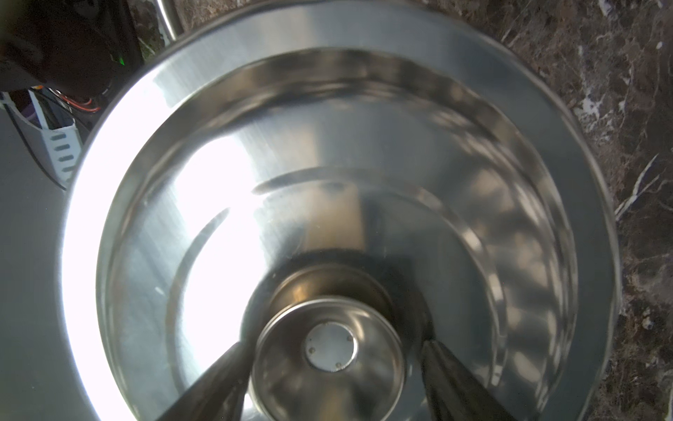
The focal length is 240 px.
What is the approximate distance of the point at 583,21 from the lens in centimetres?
23.8

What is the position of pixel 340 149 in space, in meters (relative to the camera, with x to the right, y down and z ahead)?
(0.003, -0.025, 0.094)

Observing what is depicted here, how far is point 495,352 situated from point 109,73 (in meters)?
0.380

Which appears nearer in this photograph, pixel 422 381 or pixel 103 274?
pixel 422 381

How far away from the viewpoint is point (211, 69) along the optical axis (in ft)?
0.299

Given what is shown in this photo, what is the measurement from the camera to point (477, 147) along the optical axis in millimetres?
97

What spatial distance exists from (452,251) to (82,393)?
181mm

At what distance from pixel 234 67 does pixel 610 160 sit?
0.385m

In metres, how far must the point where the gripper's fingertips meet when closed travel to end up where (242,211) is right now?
0.065

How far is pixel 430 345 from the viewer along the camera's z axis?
0.279ft

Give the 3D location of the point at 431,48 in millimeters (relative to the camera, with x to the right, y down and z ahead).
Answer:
(38, -60, 90)

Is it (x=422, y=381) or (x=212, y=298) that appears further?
(x=212, y=298)

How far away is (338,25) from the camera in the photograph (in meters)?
0.089

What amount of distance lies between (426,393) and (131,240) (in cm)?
13.3

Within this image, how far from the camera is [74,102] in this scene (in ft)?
0.813

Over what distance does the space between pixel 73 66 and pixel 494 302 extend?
36.8 centimetres

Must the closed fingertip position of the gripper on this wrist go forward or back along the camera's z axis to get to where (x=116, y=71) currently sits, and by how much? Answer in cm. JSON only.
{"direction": "forward", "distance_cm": 14.7}

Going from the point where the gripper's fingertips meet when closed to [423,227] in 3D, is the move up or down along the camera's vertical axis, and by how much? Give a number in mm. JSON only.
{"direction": "up", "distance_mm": 46}

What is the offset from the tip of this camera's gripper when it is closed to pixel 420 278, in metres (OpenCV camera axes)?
(0.035, -0.027, 0.002)

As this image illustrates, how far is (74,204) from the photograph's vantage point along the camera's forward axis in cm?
10.0

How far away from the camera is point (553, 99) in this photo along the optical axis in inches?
3.66

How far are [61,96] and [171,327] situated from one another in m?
0.288

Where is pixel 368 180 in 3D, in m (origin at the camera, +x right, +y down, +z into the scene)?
(0.014, -0.013, 0.095)

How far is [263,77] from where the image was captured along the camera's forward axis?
0.307ft
